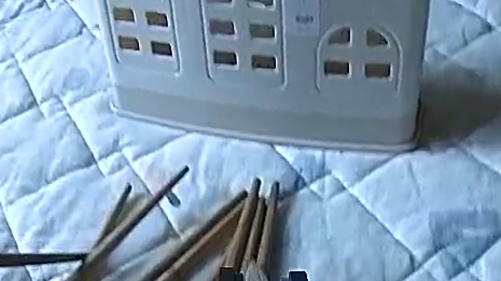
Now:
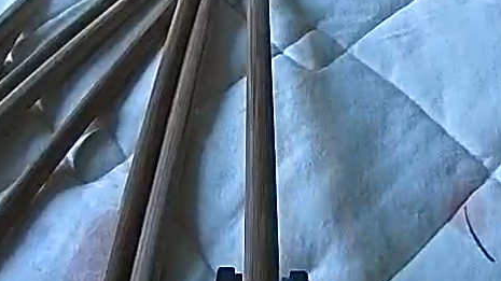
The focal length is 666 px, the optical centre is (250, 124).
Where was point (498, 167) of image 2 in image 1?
out of view
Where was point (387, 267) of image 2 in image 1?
out of view
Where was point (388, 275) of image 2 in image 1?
out of view
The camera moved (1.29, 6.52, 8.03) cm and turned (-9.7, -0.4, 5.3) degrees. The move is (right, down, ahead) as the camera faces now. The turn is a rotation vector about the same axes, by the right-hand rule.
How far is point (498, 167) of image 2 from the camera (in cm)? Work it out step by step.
In image 1: out of view, so can't triangulate
Estimated depth ~ 17.1 cm
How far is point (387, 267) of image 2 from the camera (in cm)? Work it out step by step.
In image 1: out of view, so can't triangulate
Estimated depth ~ 15.5 cm
